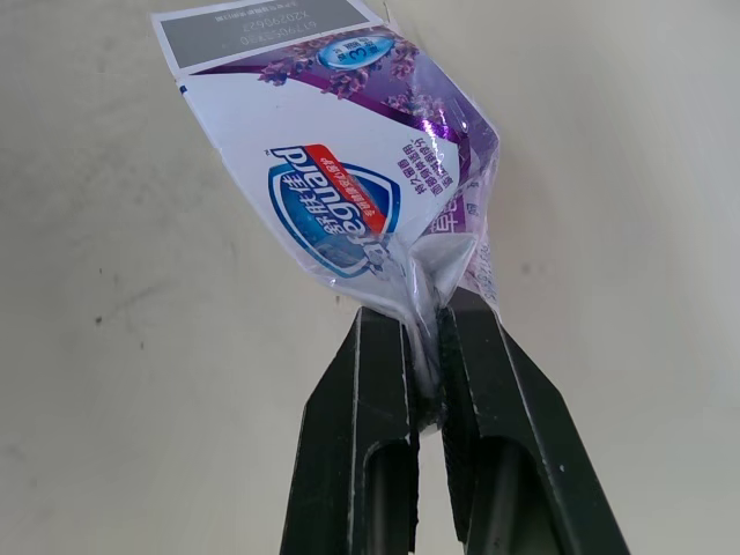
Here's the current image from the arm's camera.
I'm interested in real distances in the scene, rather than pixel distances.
Prompt: distance the point at <460, 383> and the point at <439, 103>
Response: Around 85mm.

Prompt: I'm trying to figure out if the point at <278, 50> or the point at <460, 383> is closer to the camera. Which?
Response: The point at <460, 383>.

Prompt: Estimate the camera's range to the point at <209, 239>.
Response: Around 144mm.

Prompt: What is the Euclidean distance between the point at <130, 168> and the point at <481, 123>?
Response: Around 108mm.

